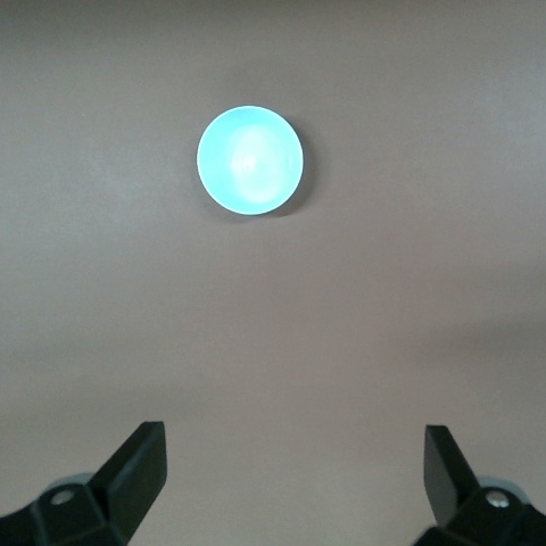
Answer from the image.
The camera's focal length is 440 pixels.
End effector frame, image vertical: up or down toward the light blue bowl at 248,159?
up

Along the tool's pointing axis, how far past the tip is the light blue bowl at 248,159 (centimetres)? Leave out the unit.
39

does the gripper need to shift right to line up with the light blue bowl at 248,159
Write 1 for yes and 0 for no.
0

